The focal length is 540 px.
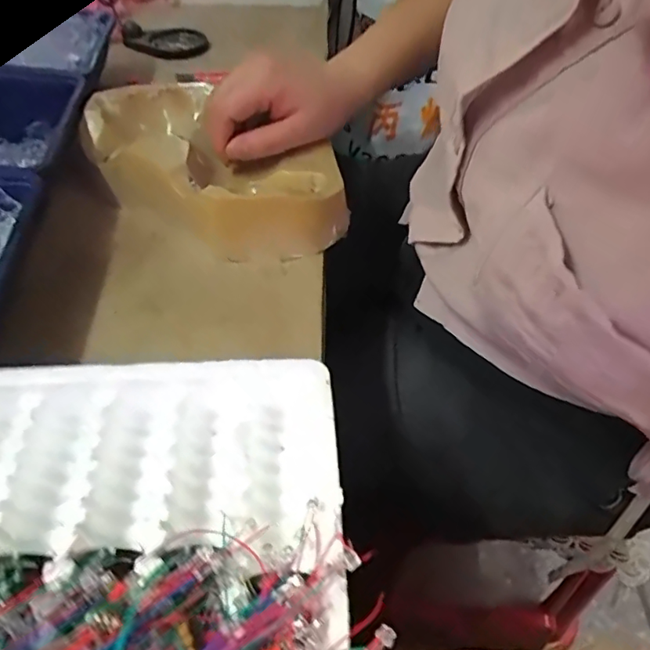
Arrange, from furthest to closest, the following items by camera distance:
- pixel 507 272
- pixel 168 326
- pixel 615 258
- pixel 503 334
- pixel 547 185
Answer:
pixel 168 326 > pixel 503 334 > pixel 507 272 > pixel 547 185 > pixel 615 258

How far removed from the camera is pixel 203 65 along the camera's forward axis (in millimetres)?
654

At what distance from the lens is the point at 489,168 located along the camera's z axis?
24.7 cm

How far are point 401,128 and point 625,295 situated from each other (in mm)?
955

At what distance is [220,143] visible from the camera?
37.4 centimetres

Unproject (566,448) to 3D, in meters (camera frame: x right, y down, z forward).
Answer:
(0.166, 0.085, 0.368)

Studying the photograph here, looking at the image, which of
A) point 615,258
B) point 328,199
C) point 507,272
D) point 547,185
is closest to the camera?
point 615,258

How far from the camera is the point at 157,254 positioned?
369 millimetres

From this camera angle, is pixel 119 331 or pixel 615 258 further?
pixel 119 331

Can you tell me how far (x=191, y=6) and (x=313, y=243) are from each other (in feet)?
1.698

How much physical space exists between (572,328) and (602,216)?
46 millimetres

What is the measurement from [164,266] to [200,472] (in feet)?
0.532

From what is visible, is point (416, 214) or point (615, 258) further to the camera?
point (416, 214)

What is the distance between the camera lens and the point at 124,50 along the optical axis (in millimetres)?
568

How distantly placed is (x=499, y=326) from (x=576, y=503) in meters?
0.172

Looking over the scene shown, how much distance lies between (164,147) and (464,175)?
0.249 metres

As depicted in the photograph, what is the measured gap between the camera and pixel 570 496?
374 millimetres

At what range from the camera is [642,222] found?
17.6 centimetres

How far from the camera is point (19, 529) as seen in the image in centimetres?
22.6

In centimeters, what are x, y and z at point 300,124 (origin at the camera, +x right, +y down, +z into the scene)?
(-1.7, -14.2, 38.1)

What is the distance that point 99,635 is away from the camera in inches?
6.83

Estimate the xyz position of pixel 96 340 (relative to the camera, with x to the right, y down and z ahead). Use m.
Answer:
(-0.131, 0.009, 0.308)

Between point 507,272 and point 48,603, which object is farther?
point 507,272
